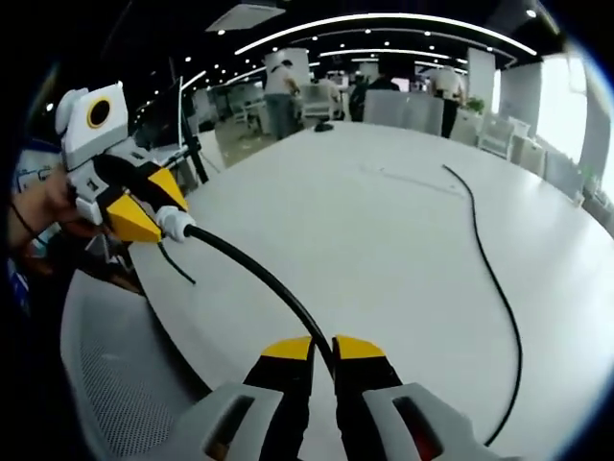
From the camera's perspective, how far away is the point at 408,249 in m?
0.31

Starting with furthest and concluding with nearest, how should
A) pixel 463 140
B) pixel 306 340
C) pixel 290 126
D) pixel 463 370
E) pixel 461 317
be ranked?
pixel 290 126
pixel 463 140
pixel 461 317
pixel 463 370
pixel 306 340

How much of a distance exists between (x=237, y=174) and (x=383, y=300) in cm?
58.5

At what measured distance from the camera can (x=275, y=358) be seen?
0.08 meters

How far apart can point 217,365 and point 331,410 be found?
14.8 cm

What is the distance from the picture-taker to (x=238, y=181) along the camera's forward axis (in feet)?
1.86

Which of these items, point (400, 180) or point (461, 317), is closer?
point (461, 317)

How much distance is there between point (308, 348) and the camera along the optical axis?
8.7cm

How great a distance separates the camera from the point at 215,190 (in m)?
0.55

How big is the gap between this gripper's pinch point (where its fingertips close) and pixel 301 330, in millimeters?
121

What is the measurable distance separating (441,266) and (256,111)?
15.492 feet

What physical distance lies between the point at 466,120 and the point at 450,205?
3101 millimetres

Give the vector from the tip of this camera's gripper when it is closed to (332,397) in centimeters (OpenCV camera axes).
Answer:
(1.3, 10.7, 4.3)

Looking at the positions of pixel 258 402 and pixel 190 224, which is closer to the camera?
pixel 258 402

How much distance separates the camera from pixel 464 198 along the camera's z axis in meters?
0.40

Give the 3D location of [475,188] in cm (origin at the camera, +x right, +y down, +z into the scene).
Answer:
(45.3, -14.3, 43.5)

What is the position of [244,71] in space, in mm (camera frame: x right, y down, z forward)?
(-1999, -4631, 3920)

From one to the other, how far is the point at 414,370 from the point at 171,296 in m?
0.39

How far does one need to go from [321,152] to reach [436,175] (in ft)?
1.29

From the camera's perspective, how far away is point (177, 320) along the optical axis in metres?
0.25

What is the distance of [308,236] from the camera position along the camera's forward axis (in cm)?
35.6

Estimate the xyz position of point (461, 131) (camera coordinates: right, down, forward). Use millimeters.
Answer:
(2254, -1669, 2207)

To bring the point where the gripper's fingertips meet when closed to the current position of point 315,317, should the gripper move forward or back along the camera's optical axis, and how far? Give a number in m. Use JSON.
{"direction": "forward", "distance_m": 0.119}

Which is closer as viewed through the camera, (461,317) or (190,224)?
(190,224)

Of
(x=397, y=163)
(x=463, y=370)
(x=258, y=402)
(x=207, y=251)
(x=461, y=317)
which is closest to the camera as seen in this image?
(x=258, y=402)

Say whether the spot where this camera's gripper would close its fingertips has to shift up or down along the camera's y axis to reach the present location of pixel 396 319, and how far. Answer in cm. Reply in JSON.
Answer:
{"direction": "down", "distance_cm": 3.9}

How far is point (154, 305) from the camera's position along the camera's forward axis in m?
0.26
